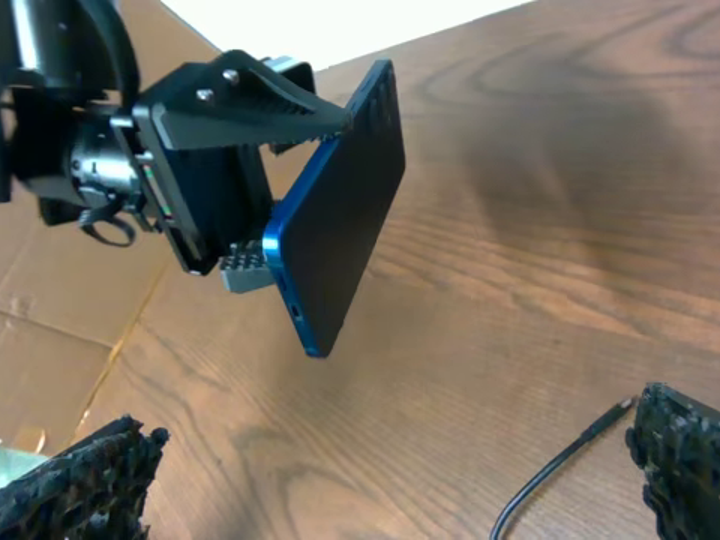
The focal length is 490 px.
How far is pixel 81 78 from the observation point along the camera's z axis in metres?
0.26

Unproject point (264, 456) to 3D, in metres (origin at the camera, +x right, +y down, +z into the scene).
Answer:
(-0.097, 0.191, 0.500)

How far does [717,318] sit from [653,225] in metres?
0.08

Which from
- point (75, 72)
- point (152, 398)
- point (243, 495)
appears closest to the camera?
point (75, 72)

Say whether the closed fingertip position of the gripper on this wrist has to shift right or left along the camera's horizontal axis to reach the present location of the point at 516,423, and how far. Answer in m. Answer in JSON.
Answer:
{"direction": "right", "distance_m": 0.107}

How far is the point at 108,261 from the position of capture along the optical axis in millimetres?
898

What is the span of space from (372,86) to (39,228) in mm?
796

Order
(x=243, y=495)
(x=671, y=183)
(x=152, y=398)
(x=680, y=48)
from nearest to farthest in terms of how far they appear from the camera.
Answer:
(x=671, y=183) → (x=680, y=48) → (x=243, y=495) → (x=152, y=398)

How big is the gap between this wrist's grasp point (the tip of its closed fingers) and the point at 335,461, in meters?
0.36

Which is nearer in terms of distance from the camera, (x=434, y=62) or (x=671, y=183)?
(x=671, y=183)

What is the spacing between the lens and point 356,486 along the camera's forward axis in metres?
0.40

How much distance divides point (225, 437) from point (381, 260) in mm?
273

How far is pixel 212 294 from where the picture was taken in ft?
2.44

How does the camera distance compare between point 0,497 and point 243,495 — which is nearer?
point 0,497

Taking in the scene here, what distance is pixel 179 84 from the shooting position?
8.22 inches

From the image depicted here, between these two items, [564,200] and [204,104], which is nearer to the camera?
[204,104]

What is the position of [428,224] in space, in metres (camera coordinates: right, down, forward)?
(0.069, -0.046, 0.488)

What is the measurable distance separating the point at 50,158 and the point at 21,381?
0.75m

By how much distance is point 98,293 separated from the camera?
89.2 cm

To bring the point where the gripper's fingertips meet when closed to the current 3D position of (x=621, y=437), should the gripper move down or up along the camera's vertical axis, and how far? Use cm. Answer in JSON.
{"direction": "down", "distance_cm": 6.6}

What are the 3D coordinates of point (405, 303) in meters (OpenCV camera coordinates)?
(0.043, 0.032, 0.460)

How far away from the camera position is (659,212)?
332 mm

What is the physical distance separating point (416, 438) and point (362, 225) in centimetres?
21.4

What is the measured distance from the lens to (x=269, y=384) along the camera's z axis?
547 mm

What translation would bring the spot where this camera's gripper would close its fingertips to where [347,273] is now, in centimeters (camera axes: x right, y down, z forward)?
(-0.8, -3.3, 13.8)

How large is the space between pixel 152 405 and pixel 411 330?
471 mm

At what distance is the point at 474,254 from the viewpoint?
1.406ft
